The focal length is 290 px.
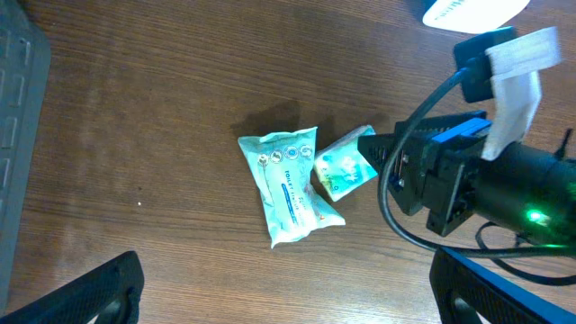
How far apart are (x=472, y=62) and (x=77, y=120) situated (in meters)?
0.355

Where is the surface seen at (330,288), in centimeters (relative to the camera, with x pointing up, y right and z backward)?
(-14.7, 4.9, -33.9)

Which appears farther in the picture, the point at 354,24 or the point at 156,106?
the point at 354,24

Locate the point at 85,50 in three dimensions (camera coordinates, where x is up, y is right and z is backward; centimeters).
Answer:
(11.6, -21.1, -29.9)

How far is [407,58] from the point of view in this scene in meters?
0.339

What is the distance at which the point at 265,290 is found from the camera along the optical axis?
331 mm

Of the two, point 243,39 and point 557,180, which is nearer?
point 557,180

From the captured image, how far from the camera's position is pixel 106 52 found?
11.87 inches

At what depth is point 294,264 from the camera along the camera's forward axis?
13.12 inches

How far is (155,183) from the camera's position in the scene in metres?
0.312

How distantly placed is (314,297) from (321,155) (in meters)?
0.168

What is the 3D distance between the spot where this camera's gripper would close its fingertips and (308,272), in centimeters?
25.9

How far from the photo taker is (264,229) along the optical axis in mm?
328

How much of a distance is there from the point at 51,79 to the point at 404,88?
0.381m

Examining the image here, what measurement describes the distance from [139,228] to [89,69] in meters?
0.174

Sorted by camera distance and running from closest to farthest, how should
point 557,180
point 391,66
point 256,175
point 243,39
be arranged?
point 557,180, point 256,175, point 243,39, point 391,66

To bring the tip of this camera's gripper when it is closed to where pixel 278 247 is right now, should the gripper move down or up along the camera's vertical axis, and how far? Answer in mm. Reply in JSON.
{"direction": "down", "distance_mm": 62}

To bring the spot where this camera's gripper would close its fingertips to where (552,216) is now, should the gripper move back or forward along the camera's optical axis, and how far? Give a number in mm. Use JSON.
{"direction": "forward", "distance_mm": 70}

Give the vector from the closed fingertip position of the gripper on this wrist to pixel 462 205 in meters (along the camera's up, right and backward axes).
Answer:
(0.004, 0.123, -0.108)

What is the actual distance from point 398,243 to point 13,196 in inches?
16.01

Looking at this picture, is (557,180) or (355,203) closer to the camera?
(557,180)

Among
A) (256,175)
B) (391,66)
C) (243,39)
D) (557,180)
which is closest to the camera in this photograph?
(557,180)

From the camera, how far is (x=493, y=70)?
17.1 centimetres

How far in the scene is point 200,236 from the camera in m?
0.320

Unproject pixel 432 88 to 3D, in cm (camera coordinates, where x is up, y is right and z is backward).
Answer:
(8.8, 17.0, -34.4)

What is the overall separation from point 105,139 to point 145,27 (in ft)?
0.411

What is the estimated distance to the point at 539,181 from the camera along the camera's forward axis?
0.567 ft
